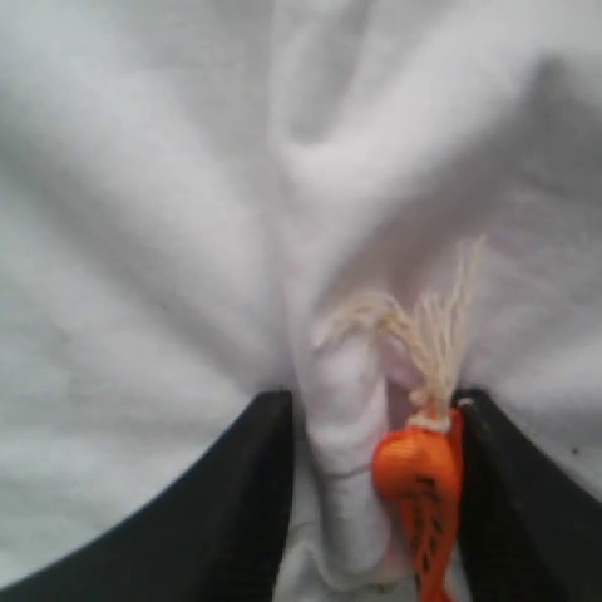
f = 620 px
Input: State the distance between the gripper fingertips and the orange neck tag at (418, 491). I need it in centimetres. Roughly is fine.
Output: Roughly 2 cm.
